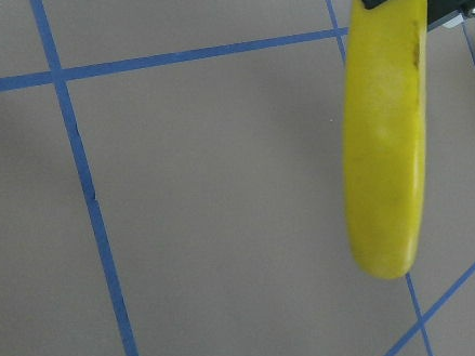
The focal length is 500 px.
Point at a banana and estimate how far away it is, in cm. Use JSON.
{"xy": [398, 33], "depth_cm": 25.2}
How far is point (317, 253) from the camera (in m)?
0.56
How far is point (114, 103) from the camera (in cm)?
43.6
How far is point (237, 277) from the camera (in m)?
0.48
